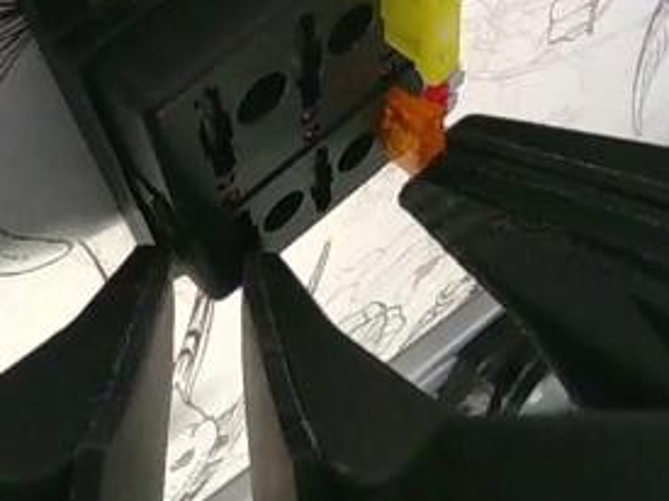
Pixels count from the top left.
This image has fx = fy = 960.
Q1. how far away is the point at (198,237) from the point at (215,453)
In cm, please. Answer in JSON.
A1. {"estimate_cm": 15.4}

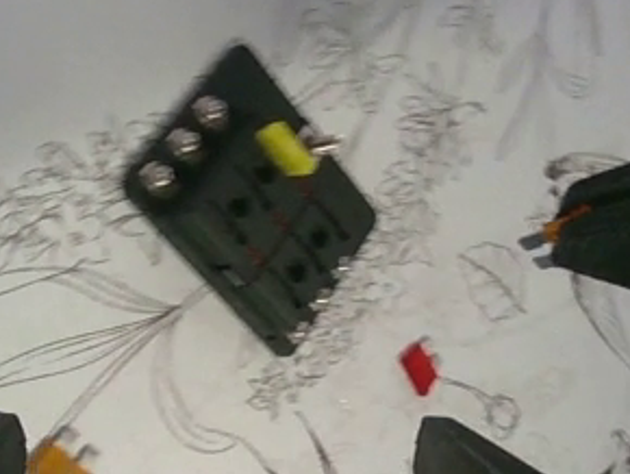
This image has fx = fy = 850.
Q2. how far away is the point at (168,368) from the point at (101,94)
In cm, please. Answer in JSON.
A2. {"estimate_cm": 8.8}

